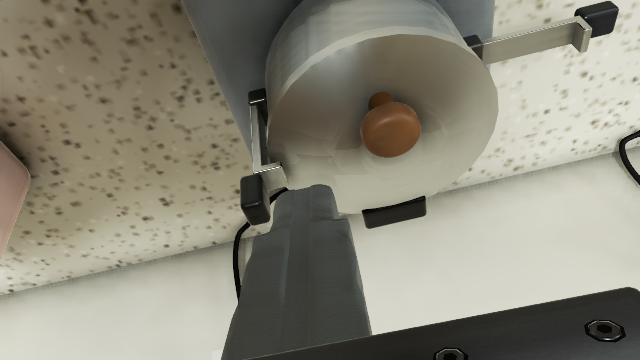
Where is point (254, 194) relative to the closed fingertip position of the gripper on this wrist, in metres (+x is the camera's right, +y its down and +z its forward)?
(-0.028, -0.007, 0.052)

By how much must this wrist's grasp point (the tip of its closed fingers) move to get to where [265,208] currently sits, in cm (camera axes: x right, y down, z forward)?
(-2.3, 0.0, 5.3)

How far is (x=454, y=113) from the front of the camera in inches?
9.31

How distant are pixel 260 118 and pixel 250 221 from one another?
7.2 cm

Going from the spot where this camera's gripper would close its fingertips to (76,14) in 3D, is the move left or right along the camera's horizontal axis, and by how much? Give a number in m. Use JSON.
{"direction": "left", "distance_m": 0.176}

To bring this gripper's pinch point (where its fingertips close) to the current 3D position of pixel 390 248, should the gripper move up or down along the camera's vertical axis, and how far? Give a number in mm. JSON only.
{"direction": "down", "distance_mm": 61}

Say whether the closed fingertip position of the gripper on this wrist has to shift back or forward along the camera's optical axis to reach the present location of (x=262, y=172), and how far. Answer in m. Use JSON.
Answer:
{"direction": "forward", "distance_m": 0.064}

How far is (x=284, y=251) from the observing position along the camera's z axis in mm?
131

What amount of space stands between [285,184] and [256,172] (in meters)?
0.018

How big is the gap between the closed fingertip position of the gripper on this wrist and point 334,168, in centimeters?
6.7

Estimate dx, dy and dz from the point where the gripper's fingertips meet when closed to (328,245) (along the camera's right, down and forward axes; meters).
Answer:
(0.006, 0.004, -0.056)

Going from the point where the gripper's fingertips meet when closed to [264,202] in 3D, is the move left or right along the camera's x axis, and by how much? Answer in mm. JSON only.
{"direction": "left", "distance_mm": 23}

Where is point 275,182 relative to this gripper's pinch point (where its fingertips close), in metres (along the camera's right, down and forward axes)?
(-0.020, -0.013, 0.071)

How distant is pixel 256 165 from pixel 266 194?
1.7cm

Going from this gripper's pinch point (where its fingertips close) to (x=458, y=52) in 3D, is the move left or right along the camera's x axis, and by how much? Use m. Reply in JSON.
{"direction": "right", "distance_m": 0.068}

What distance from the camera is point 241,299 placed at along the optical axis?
113 mm

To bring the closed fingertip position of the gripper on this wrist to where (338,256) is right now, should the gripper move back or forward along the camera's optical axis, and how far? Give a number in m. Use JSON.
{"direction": "back", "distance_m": 0.063}

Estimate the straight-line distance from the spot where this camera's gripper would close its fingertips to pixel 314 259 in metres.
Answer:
0.063

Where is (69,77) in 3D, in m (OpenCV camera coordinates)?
(-0.204, -0.083, 0.392)

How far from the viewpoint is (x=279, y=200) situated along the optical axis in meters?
0.173
